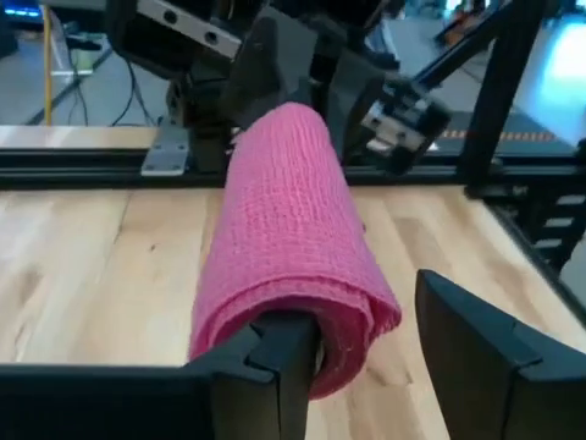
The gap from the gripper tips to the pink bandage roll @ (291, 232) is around 0.03 m.
